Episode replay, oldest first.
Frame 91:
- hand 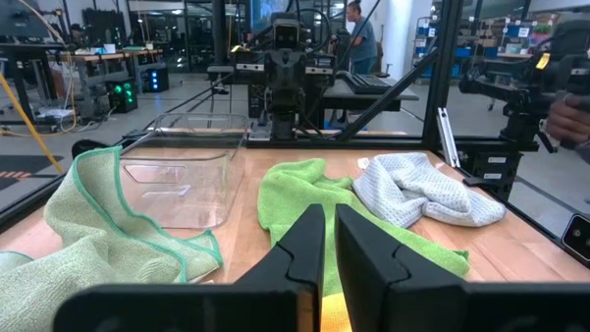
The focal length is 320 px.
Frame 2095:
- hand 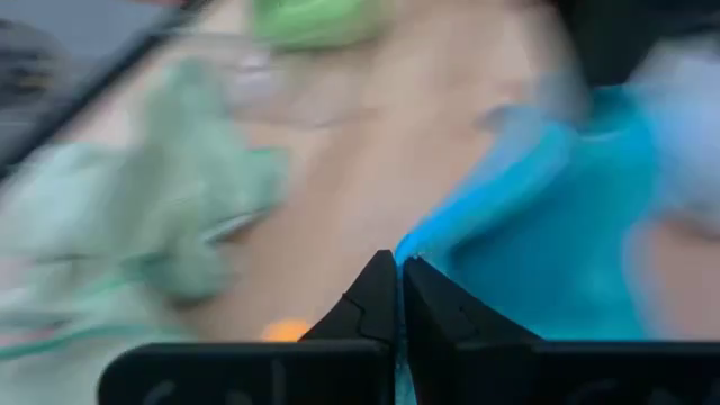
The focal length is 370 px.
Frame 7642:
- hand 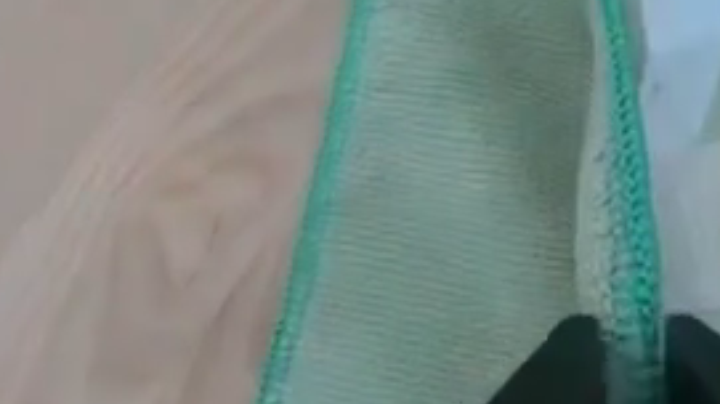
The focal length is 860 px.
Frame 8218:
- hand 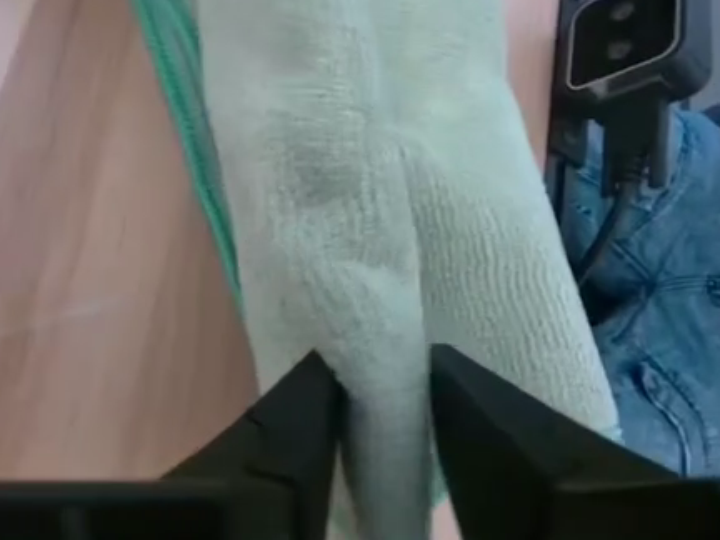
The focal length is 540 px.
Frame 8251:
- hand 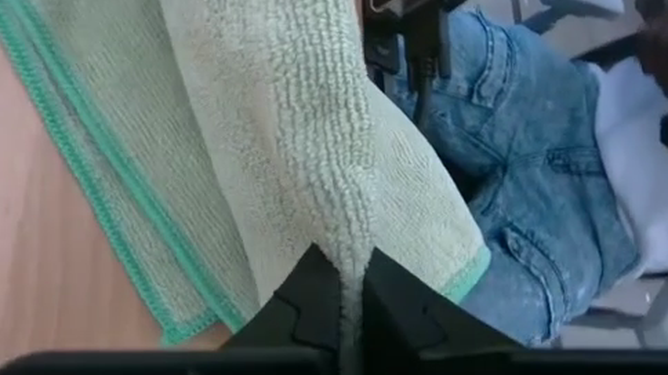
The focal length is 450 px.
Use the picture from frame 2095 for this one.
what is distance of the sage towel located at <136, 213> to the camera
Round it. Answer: approx. 28 cm
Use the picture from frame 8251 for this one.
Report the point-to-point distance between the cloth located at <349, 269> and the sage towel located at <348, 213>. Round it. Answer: approx. 2 cm
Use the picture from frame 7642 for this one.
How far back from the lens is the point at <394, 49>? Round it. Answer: approx. 19 cm
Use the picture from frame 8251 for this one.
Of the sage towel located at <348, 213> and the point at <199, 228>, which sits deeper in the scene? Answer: the point at <199, 228>
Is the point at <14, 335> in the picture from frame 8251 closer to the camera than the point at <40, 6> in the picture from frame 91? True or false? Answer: true
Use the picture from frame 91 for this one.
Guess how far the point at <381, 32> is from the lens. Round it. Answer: approx. 450 cm
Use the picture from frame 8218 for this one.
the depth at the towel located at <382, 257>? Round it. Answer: approx. 11 cm
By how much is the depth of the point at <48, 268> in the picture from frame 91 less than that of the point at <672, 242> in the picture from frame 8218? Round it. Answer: 40 cm
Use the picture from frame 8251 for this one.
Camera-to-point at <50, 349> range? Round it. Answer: approx. 13 cm
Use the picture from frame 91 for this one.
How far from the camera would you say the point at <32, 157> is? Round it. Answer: approx. 298 cm
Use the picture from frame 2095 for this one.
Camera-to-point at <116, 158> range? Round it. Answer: approx. 30 cm
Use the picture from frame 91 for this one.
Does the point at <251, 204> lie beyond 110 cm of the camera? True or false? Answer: false
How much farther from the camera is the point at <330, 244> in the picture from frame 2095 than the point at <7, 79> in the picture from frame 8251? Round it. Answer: 16 cm
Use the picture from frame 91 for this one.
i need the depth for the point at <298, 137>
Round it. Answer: approx. 77 cm
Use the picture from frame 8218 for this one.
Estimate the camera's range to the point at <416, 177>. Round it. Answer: approx. 12 cm
